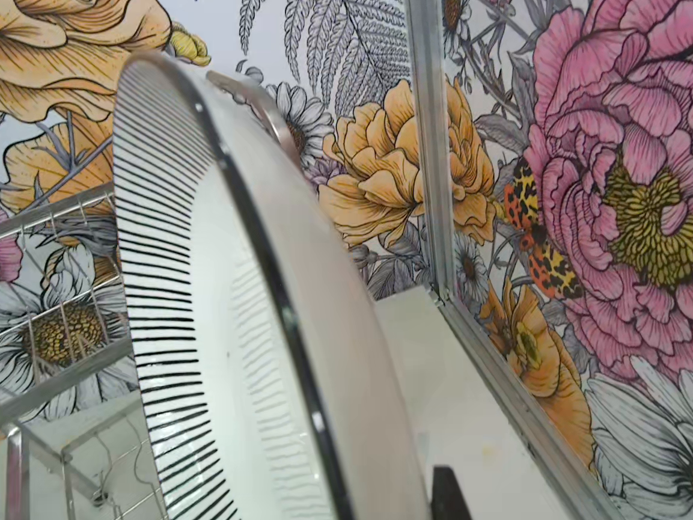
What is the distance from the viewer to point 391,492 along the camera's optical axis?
0.060m

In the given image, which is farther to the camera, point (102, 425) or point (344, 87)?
point (102, 425)

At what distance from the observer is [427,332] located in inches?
25.55

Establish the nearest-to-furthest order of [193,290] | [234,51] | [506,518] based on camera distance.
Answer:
[193,290] → [506,518] → [234,51]

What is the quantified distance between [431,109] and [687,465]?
491 millimetres

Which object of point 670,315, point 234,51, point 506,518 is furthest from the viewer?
point 234,51

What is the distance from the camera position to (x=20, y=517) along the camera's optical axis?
1.313 feet

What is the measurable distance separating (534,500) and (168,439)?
41.0 centimetres

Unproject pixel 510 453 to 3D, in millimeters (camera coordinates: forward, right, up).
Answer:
(469, 203, -223)

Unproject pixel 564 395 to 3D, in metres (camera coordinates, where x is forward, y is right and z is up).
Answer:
(0.480, 0.282, -0.165)

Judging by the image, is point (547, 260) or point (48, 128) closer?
point (547, 260)

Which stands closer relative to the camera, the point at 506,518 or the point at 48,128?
the point at 506,518

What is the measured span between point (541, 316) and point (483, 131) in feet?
0.760

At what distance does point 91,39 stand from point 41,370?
0.435m

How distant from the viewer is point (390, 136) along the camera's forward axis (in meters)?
0.612

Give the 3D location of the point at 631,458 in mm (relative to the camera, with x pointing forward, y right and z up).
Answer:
(381, 302, -197)

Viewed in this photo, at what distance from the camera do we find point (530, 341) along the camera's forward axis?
0.523m

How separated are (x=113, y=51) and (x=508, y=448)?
2.050ft

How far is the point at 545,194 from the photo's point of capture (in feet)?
1.311

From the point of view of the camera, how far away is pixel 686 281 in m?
0.262

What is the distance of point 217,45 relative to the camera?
1.669 ft

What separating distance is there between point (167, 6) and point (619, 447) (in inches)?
26.38

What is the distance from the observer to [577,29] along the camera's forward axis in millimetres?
297
